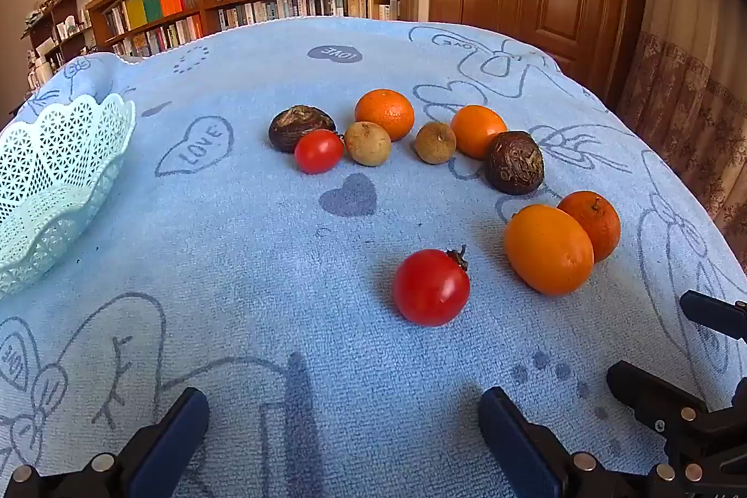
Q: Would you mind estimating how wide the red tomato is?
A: Roughly 1.2 in.
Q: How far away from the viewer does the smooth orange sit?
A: 4.6 in or so.
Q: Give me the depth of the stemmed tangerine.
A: It's about 4.9 in away.
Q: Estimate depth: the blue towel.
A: The blue towel sits about 5.5 in away.
